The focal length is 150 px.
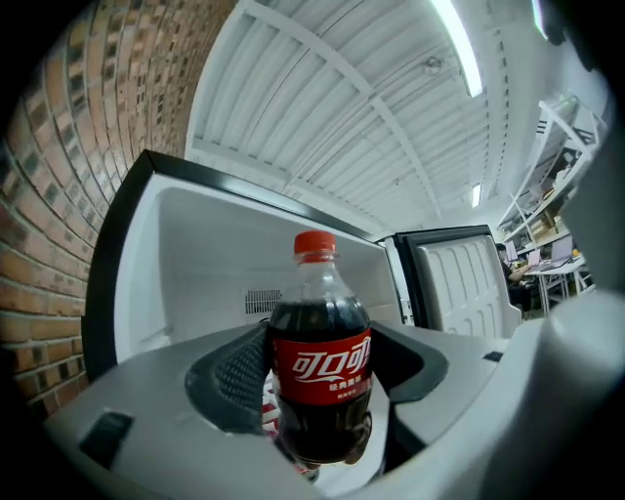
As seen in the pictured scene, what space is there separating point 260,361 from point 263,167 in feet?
6.584

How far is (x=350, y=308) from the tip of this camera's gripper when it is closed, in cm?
4.8

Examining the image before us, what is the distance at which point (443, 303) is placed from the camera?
0.250 meters

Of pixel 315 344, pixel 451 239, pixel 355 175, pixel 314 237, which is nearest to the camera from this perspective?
pixel 315 344

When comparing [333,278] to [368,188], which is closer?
[333,278]

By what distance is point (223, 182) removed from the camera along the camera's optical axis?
105 millimetres

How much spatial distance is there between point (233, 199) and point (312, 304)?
4.03 inches

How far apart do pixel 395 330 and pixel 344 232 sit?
16.1 centimetres

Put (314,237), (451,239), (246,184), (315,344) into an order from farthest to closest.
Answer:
(451,239), (246,184), (314,237), (315,344)

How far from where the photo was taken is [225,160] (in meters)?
1.357

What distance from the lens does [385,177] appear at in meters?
2.107

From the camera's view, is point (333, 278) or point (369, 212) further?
point (369, 212)

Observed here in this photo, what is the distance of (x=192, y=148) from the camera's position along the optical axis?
43.16 inches

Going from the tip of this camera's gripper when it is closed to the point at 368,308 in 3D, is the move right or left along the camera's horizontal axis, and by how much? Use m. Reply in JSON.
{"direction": "right", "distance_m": 0.116}

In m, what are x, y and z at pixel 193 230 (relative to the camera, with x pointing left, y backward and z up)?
(0.119, -0.122, 0.018)

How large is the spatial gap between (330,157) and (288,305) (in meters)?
2.041

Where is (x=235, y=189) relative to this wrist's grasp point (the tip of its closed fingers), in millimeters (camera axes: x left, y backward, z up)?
(74, -2, 104)

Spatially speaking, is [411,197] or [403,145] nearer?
[403,145]

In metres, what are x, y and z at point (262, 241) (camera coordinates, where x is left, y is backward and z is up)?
(0.064, -0.176, 0.009)

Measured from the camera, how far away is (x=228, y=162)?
1.395 m

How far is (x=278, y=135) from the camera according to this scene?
1354 millimetres

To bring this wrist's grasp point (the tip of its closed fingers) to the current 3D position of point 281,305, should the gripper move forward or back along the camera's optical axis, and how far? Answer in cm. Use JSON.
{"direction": "back", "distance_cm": 3.5}

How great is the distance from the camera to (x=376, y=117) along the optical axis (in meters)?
1.227

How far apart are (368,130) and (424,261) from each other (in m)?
1.832

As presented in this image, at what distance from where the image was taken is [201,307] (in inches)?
8.29

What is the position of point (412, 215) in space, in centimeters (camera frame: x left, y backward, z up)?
(-253.3, -333.6, 86.5)

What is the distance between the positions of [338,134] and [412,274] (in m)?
1.772
